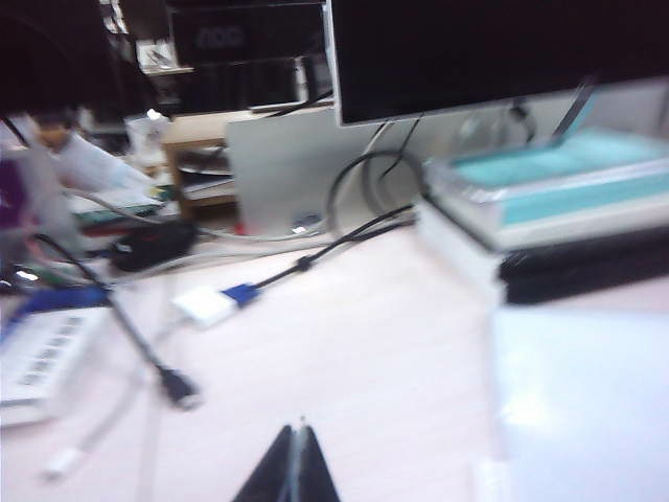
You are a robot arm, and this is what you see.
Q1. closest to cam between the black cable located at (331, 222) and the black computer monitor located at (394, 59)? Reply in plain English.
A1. Between the black cable located at (331, 222) and the black computer monitor located at (394, 59), the one that comes first in depth is the black computer monitor.

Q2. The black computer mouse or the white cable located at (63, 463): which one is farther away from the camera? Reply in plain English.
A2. Ranking the black computer mouse and the white cable located at (63, 463) by depth, the farther comes out as the black computer mouse.

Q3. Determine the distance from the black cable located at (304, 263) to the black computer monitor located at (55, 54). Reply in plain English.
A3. Between the black cable located at (304, 263) and the black computer monitor located at (55, 54), the distance is 412 mm.

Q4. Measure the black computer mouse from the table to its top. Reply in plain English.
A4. In this pose, the height of the black computer mouse is 39 mm.

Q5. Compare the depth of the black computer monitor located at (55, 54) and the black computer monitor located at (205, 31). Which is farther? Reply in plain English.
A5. Of the black computer monitor located at (55, 54) and the black computer monitor located at (205, 31), the more distant from the viewpoint is the black computer monitor located at (205, 31).

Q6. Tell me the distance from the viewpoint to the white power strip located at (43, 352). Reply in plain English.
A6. Seen from the camera, the white power strip located at (43, 352) lies at a depth of 422 mm.

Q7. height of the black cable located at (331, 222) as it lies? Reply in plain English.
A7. The black cable located at (331, 222) rises 105 mm from the table.

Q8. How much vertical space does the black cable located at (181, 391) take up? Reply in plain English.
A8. In this pose, the height of the black cable located at (181, 391) is 15 mm.

